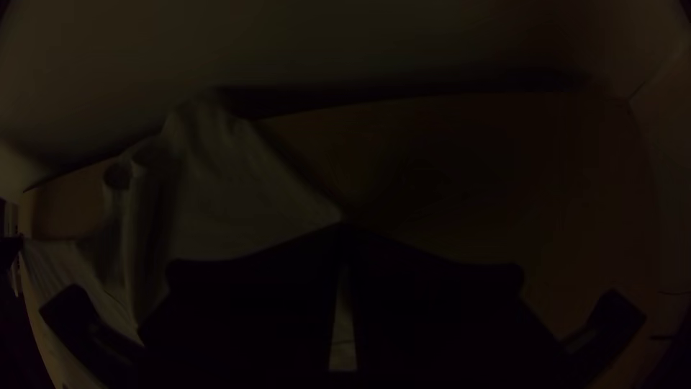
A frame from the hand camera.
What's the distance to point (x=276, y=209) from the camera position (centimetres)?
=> about 10.6 centimetres
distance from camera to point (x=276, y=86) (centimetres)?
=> about 16.6 centimetres
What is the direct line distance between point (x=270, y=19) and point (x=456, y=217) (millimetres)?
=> about 144 millimetres
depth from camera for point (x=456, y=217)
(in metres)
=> about 0.112 metres
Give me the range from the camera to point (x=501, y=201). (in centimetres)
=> about 11.2 centimetres
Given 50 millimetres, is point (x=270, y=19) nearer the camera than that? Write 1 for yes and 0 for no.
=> 0
